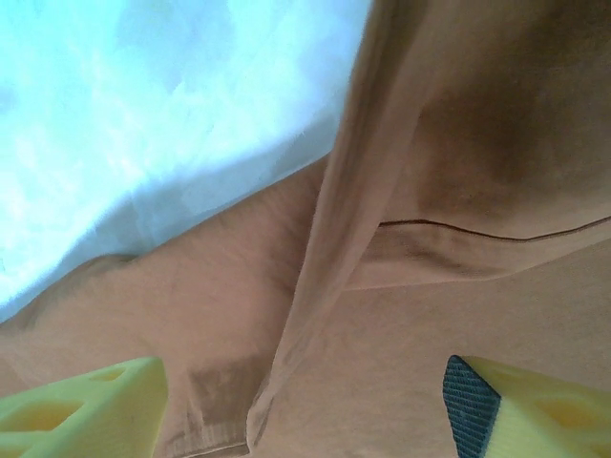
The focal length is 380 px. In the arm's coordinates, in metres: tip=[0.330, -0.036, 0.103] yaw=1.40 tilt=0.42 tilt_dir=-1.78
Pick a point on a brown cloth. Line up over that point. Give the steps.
Brown cloth: pixel (465, 172)
Spot straight below the gripper: (387, 234)
Offset right in the picture: about 0.027 m
Offset up in the picture: about 0.032 m
Picture right, in the arm's axes = (cos(yaw), sin(yaw)) = (cos(1.40), sin(1.40)) = (0.170, 0.985)
Picture up, in the arm's axes = (-sin(yaw), cos(yaw)) = (-0.985, 0.170)
Move = offset right * picture right + offset up * picture up = 0.027 * (0.170, 0.985) + 0.032 * (-0.985, 0.170) = (-0.027, 0.032) m
New position = tip + move = (0.330, -0.036) + (-0.027, 0.032) = (0.303, -0.004) m
Length of the move = sqrt((-0.027)^2 + 0.032^2) = 0.042 m
Lined up already (within 0.02 m)? 0.042 >= 0.02, so no
